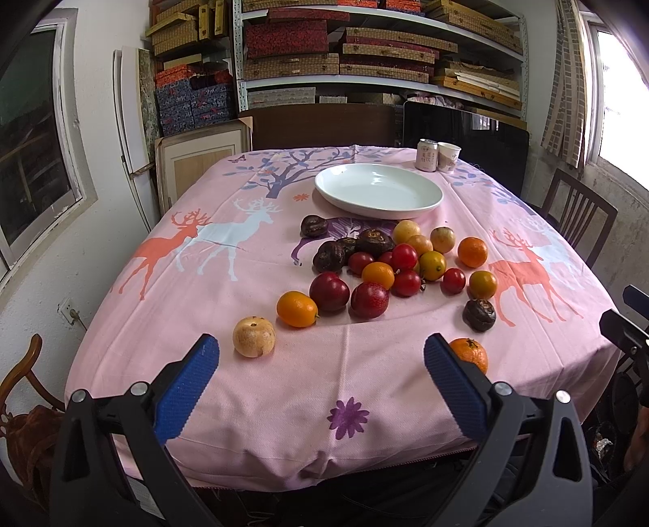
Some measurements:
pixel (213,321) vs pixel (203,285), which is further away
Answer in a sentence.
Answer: Between pixel (213,321) and pixel (203,285), the greater distance from the camera belongs to pixel (203,285).
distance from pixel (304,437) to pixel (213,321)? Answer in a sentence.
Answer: distance from pixel (304,437) to pixel (213,321) is roughly 15.3 cm
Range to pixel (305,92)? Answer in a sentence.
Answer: Measured from the camera, pixel (305,92) is 118.1 cm away.
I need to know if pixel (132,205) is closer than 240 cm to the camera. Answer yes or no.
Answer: Yes.
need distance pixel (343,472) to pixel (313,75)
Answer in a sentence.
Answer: The direct distance between pixel (343,472) and pixel (313,75) works out to 154.6 cm.
